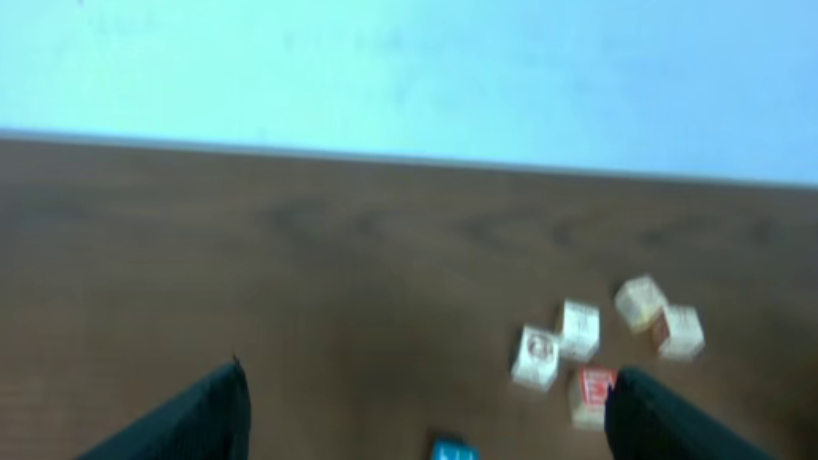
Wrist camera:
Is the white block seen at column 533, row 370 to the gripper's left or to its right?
Right, judging by the image.
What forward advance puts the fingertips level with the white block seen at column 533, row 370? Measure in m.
Close to 0.239 metres.
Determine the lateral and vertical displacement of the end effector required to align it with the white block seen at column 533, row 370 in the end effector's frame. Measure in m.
It's 0.082 metres right and 0.221 metres down in the gripper's frame.
